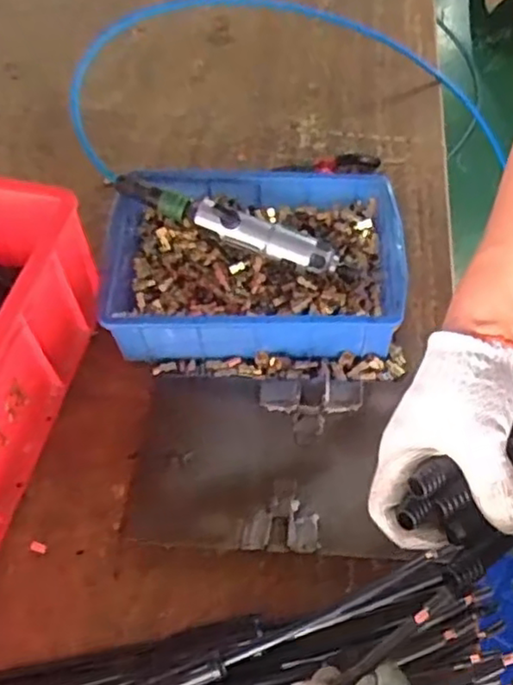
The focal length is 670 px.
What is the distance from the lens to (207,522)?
23.65 inches

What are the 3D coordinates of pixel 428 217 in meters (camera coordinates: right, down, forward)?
(0.217, -0.154, 0.812)

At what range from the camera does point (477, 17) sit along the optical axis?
7.159ft

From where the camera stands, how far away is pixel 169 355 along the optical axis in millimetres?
701

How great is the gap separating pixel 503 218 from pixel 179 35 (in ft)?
2.411

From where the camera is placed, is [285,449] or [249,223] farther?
[249,223]

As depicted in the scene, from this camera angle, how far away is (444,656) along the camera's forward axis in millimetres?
518

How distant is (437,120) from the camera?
92.2 centimetres

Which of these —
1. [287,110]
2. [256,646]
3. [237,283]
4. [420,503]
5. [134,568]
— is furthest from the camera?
[287,110]

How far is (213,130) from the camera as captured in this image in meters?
0.912

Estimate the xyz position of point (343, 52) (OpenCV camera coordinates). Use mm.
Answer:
(137, -437, 1017)

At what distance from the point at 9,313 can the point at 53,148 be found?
396 millimetres

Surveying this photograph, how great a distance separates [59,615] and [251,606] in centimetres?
16.3

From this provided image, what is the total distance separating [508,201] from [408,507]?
21.3 centimetres

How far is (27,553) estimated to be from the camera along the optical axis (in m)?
0.617

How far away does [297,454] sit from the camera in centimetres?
62.8

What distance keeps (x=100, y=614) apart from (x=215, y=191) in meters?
0.441

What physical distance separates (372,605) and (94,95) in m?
0.775

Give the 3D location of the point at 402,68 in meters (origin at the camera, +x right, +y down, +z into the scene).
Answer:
(0.225, -0.413, 1.005)

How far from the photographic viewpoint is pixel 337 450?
2.071 feet

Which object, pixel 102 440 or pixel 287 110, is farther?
pixel 287 110

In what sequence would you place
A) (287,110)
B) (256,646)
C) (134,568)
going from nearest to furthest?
(256,646) → (134,568) → (287,110)

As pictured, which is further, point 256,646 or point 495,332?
point 256,646
